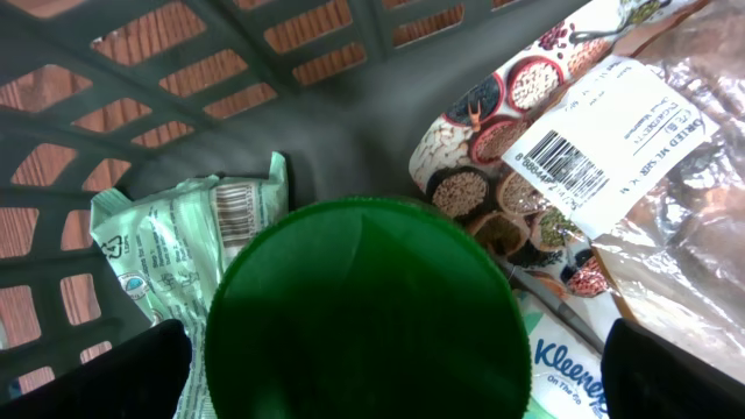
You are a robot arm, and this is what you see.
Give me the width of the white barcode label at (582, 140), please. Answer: about 5.0 centimeters
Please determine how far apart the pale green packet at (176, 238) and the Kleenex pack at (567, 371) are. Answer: about 14.5 centimeters
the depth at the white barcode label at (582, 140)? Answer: about 11.9 centimeters
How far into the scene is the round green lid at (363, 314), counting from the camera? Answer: about 7.5 centimeters
